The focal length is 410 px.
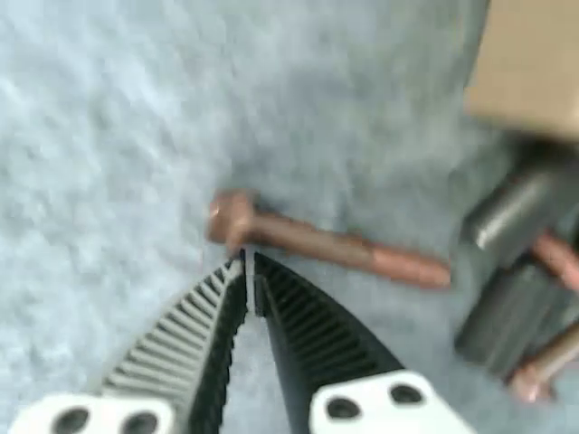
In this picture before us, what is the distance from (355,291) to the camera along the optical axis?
0.13m

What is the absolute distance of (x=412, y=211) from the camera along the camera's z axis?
0.388 feet

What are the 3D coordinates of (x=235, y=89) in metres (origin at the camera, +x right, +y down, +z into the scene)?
(-0.012, -0.033, 0.105)

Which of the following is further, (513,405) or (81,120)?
(513,405)

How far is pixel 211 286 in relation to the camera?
11.1 centimetres

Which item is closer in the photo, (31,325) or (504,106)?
(504,106)

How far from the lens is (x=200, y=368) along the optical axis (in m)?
0.08

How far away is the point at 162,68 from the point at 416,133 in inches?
2.69

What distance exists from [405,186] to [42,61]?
0.10 metres

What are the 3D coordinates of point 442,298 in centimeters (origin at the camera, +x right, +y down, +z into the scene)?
(5.0, 2.6, 13.0)

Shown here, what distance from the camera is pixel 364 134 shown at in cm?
11.0

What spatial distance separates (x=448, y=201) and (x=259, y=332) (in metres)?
0.07

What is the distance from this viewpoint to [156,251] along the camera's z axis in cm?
12.2

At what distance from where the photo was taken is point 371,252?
0.379 ft

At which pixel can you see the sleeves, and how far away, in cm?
(511, 212), 10.9 cm

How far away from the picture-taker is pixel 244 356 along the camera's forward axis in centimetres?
13.4
